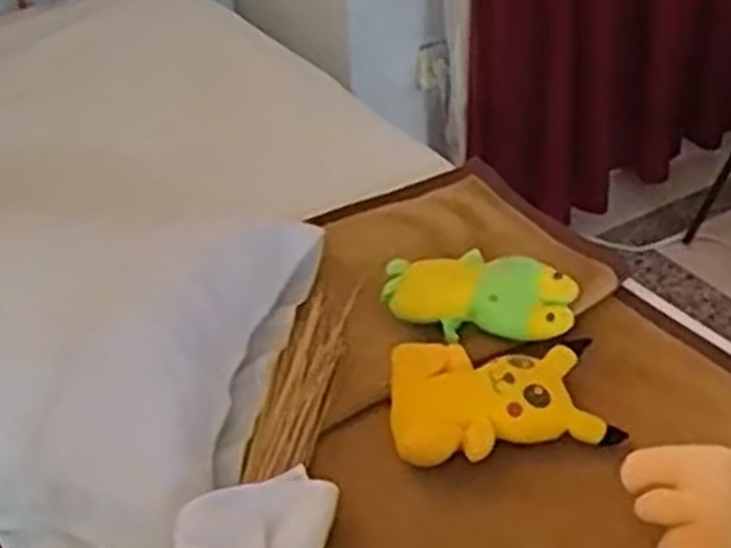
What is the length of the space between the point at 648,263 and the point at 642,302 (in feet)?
3.381

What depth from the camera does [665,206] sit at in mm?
2275

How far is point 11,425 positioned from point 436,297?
1.389 ft

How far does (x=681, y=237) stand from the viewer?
2.151m

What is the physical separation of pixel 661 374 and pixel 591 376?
0.069 m

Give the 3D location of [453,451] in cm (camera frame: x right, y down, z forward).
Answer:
(7.6, 15.3, 89.0)

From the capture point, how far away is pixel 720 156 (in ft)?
7.452

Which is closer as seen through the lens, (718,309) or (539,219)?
(539,219)

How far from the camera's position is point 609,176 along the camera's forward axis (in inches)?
88.46

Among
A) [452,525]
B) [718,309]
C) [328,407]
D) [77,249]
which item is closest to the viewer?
[452,525]

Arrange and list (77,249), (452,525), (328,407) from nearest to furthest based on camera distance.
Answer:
(452,525), (328,407), (77,249)

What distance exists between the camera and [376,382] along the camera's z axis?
1007mm

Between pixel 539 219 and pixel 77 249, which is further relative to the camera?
pixel 539 219

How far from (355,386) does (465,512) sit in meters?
0.191

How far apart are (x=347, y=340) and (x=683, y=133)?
55.89 inches

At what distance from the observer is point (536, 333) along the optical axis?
39.14 inches

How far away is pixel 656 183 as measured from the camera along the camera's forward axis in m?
2.272

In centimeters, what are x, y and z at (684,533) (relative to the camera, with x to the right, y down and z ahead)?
(23.4, 19.1, 75.4)

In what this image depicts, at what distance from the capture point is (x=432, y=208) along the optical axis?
1.272m

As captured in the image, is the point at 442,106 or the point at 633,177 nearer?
the point at 442,106

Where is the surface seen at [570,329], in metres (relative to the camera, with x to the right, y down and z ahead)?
(0.199, 0.054, 0.998)

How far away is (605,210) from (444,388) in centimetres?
147.1

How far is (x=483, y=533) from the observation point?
2.787 ft
